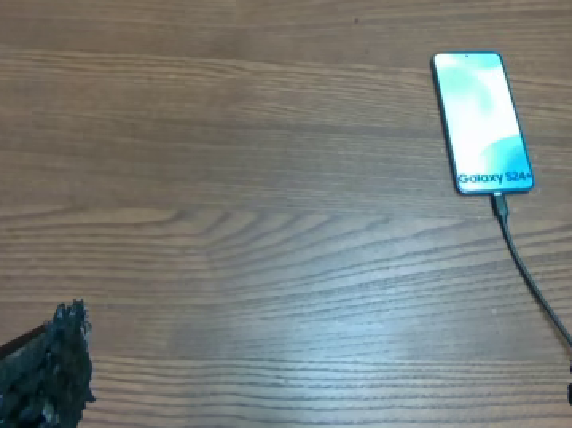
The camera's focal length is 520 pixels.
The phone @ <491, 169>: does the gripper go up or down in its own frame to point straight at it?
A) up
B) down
B)
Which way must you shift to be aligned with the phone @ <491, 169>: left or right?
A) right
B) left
A)
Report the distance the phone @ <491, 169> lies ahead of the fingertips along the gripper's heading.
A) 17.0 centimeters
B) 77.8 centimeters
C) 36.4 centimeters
C)
